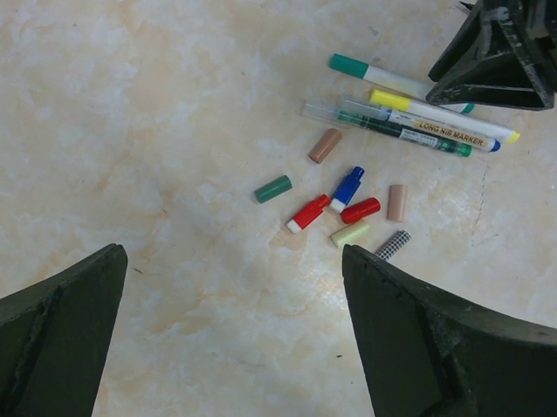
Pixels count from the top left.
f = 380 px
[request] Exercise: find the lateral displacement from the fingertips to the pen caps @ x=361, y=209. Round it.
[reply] right 4 inches
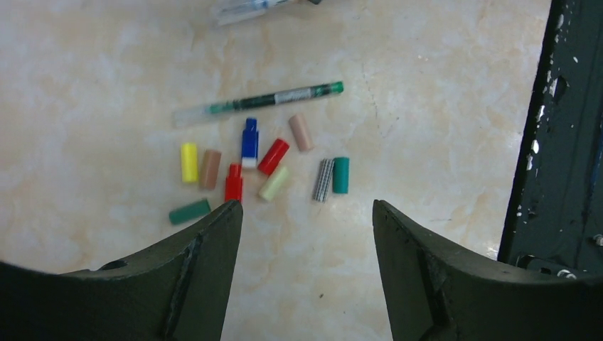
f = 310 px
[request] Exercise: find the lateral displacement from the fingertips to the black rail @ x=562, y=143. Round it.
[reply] right 9 inches
